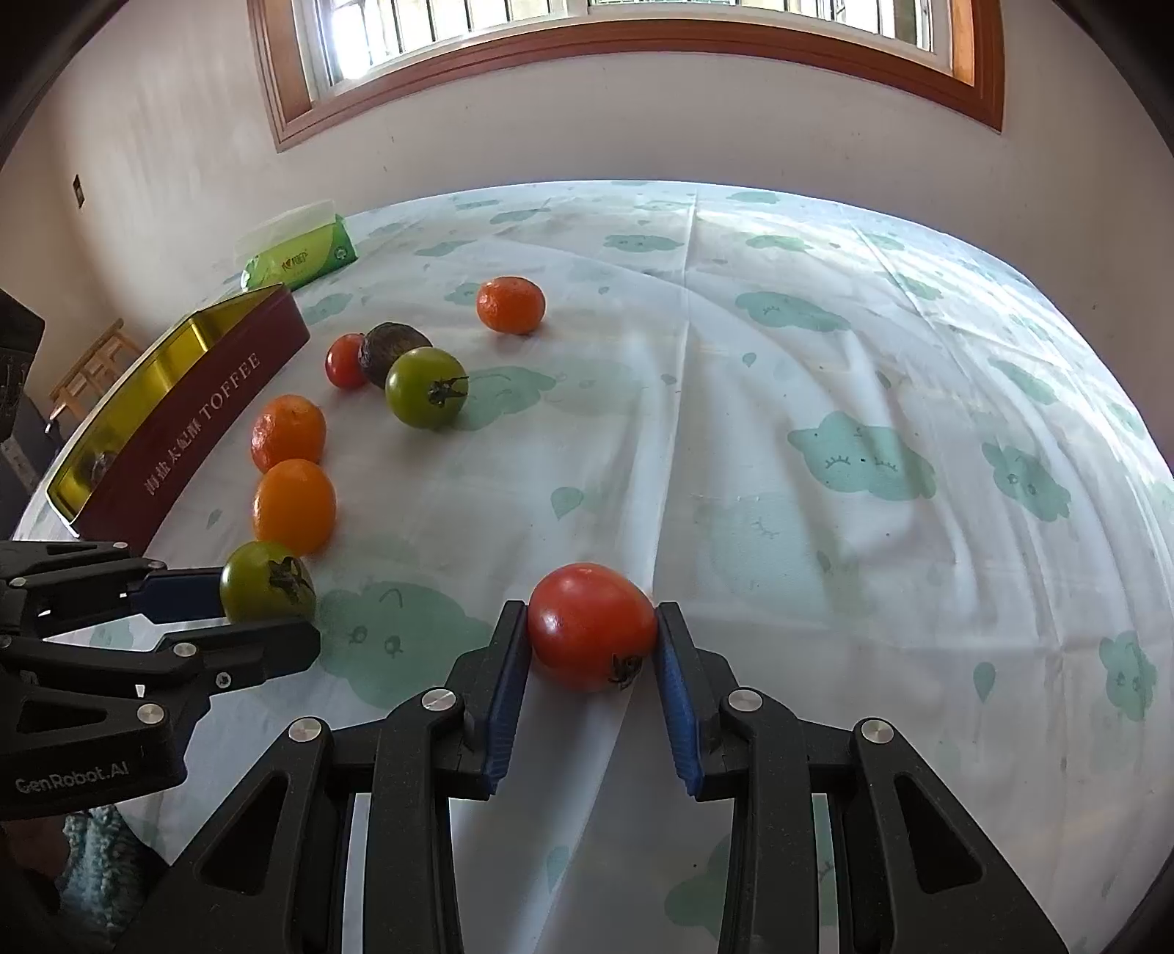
From which side of the photo should a sideways-moving cover start so that the small red tomato at [588, 621] stays visible longer than the dark fruit at [389, 339], left or right?
Answer:
Left
If a tool sweeps the dark fruit at [389, 339] leftward in the camera image, does the dark fruit at [389, 339] get closer to the small red tomato at [588, 621]?
Answer:
No
If the gripper always grabs whichever remaining object is closest to the camera, would it grab the small red tomato at [588, 621] earlier than the dark fruit at [389, 339]?
Answer:
Yes
Pulled directly away from the camera, would the dark fruit at [389, 339] lead the way ahead of the small red tomato at [588, 621]?
Answer:
Yes
With scissors working up from the picture's bottom, which of the dark fruit at [389, 339] or the small red tomato at [588, 621] do they reach first?
Answer:
The small red tomato
